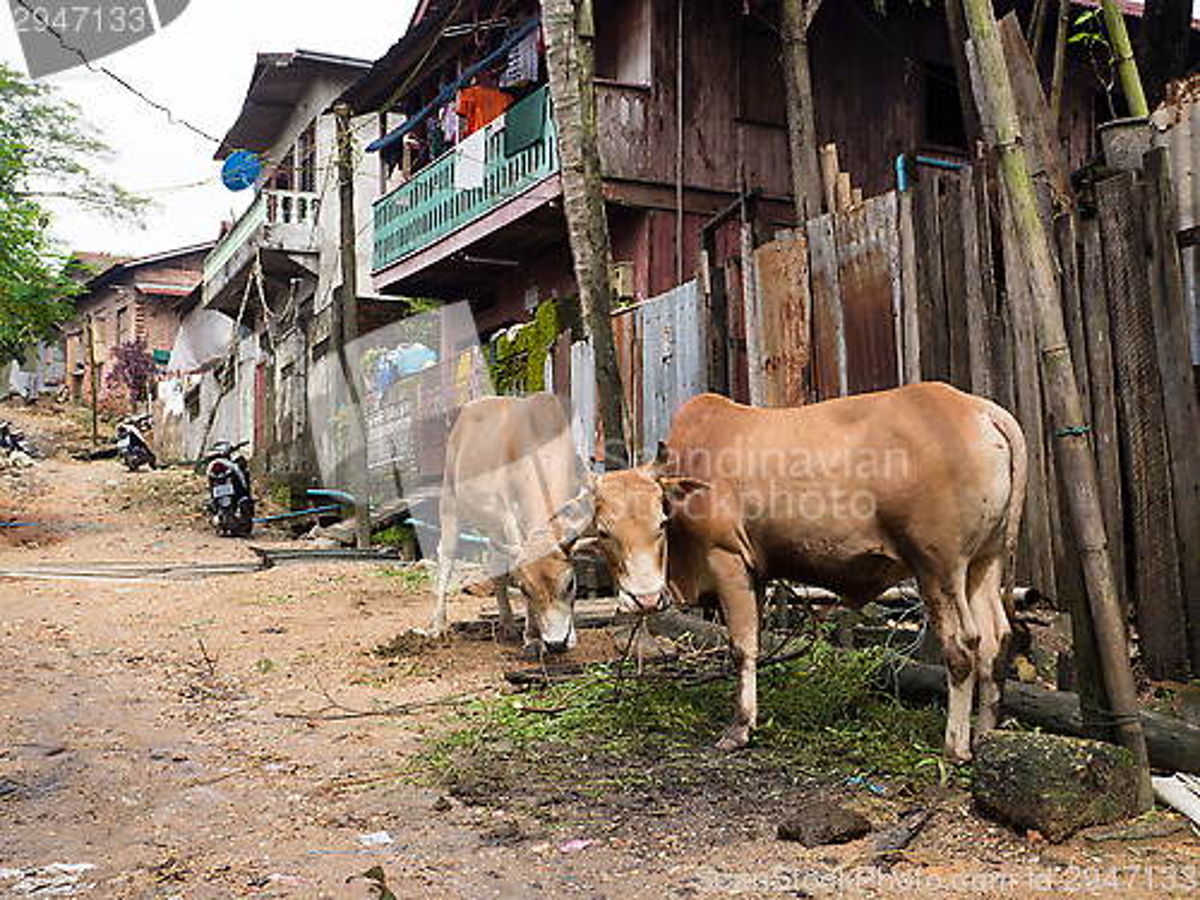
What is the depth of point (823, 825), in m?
3.40
